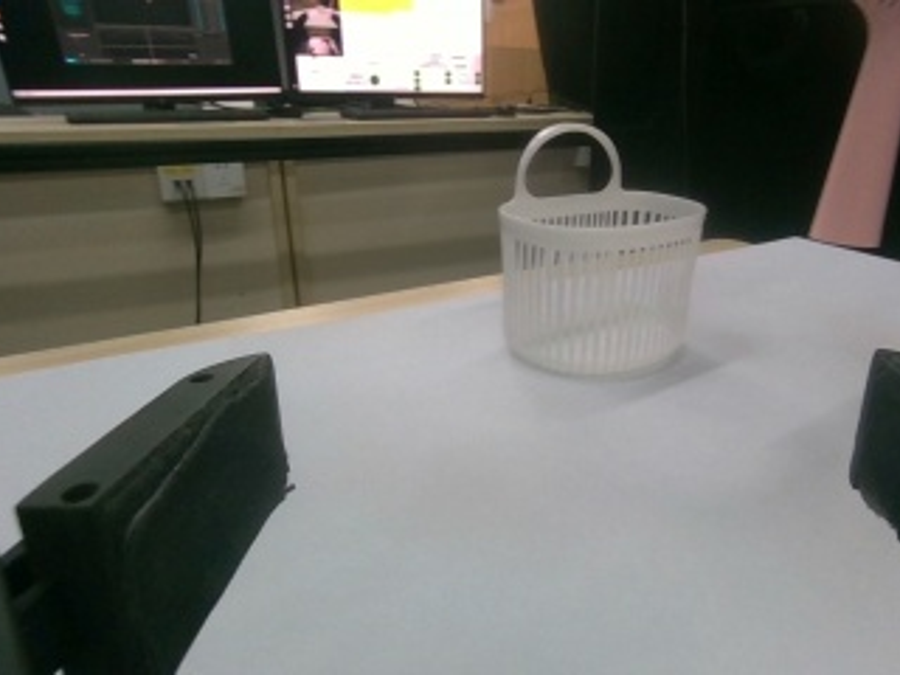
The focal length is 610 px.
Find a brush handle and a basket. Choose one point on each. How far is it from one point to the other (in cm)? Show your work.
Brush handle: at (876, 127), depth ≈ 27.6 cm
Basket: at (600, 288), depth ≈ 34.3 cm
Offset across the image ≈ 13.4 cm
Depth offset = 34.3 - 27.6 = 6.7 cm
Straight-line distance = √(offset across the image² + depth offset²) = √(13.4² + 6.7²) = 15.0 cm
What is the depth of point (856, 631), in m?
0.20
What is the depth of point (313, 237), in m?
1.52
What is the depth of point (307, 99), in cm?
170.1
